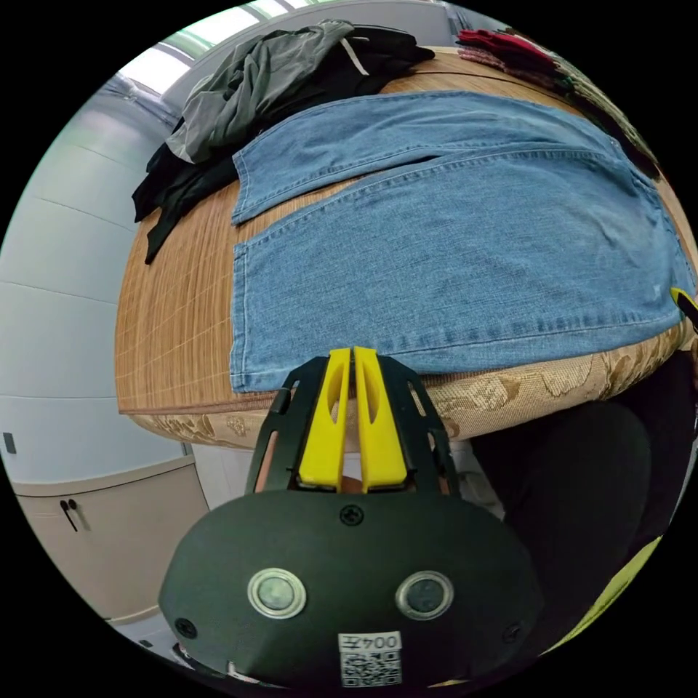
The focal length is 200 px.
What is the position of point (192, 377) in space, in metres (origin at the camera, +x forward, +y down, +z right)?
(0.231, 0.030, -0.222)

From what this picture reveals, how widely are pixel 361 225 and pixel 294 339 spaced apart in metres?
0.125

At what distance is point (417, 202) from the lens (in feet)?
0.515

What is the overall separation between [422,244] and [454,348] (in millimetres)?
91

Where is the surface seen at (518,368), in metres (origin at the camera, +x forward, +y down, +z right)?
(0.122, 0.009, 0.122)

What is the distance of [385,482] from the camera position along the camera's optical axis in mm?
61

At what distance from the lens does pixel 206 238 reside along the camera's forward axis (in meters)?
0.260

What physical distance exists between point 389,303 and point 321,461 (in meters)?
0.127

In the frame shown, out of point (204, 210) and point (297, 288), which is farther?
point (204, 210)

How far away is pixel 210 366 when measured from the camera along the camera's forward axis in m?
0.218

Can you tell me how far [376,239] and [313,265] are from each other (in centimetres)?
6.3

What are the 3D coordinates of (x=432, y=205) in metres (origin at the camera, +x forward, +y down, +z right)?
(0.153, -0.140, 0.073)

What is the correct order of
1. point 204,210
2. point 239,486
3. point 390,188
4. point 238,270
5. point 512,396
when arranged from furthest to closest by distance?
point 239,486
point 204,210
point 238,270
point 390,188
point 512,396

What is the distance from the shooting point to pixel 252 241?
0.212m

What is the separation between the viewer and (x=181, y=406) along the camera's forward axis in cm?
23.8

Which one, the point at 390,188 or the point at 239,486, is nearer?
the point at 390,188

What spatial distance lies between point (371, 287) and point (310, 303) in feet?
0.184

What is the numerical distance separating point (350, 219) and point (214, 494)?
5.265 ft

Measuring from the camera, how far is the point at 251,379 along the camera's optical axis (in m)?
0.190

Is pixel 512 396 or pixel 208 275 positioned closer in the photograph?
pixel 512 396

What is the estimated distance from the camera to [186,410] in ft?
0.767

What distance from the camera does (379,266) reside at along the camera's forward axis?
16.3 cm

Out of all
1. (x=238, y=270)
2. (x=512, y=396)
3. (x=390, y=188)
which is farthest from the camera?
(x=238, y=270)
